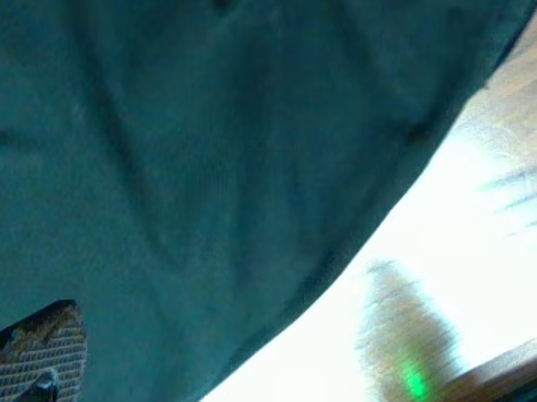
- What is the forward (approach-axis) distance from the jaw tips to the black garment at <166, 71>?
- Still 107 millimeters.
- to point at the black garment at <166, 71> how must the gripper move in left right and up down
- Translate 58 millimeters to the left and 25 millimeters up.
